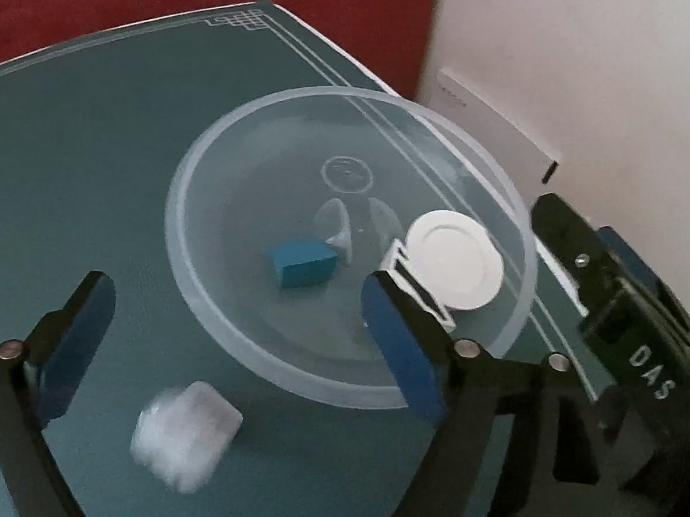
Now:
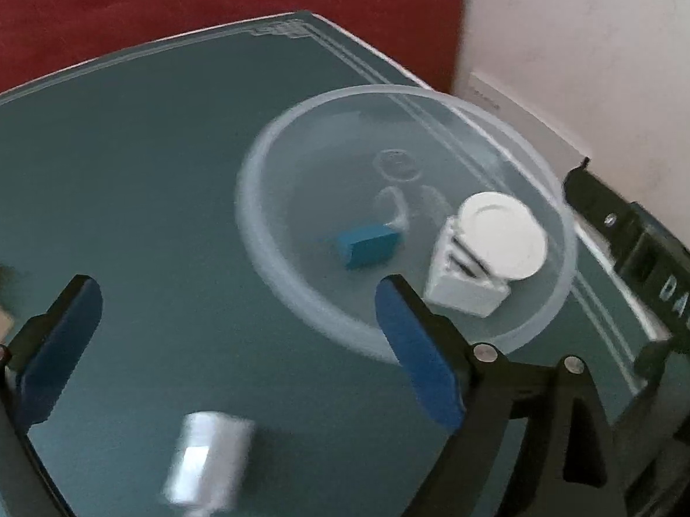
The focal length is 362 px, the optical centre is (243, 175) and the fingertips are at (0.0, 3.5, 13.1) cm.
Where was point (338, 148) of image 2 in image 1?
[283, 154]
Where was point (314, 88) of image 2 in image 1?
[266, 86]
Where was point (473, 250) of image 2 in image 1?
[416, 279]
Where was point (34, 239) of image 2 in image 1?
out of view
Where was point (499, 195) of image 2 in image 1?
[456, 214]
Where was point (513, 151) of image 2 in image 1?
[477, 165]
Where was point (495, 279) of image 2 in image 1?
[439, 311]
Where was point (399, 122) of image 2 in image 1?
[353, 127]
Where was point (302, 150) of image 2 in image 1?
[244, 156]
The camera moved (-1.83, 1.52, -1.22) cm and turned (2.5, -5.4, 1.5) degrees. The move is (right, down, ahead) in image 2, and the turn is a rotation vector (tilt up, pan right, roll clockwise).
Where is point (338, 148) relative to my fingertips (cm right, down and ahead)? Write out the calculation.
In image 1: (283, 154)
Lens distortion: too large to triangulate
Estimated depth ≈ 26.0 cm
Right of the camera ≈ 7.0 cm
Down from the camera ≈ -2.0 cm
Offset = (right, down, depth) - fingertips = (7.0, -2.0, 26.0) - (0.0, 3.5, 13.1) = (7.0, -5.5, 12.9) cm
Between the fingers? no
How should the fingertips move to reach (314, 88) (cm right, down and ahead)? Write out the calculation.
In image 1: (266, 86)
Lens distortion: too large to triangulate
Estimated depth ≈ 34.3 cm
Right of the camera ≈ 7.0 cm
Down from the camera ≈ -8.5 cm
Offset = (right, down, depth) - fingertips = (7.0, -8.5, 34.3) - (0.0, 3.5, 13.1) = (7.0, -12.0, 21.2) cm
Between the fingers? no
